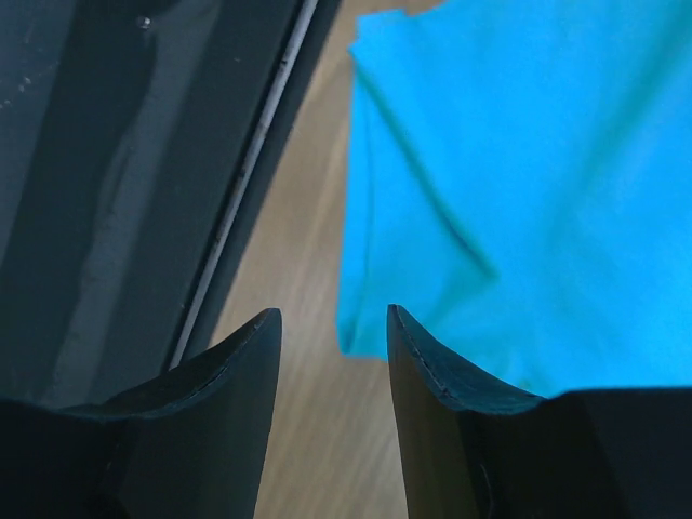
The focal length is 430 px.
From the lens, pixel (279,194) is about 8.8 inches away.
Between pixel (132,173) and pixel (460,123), the one that lies farther from the camera is pixel (132,173).
Between pixel (133,148) and pixel (556,360), the one more in the foreground is pixel (556,360).
Pixel (142,358) and pixel (642,336) differ in depth, and the closer of them is pixel (642,336).
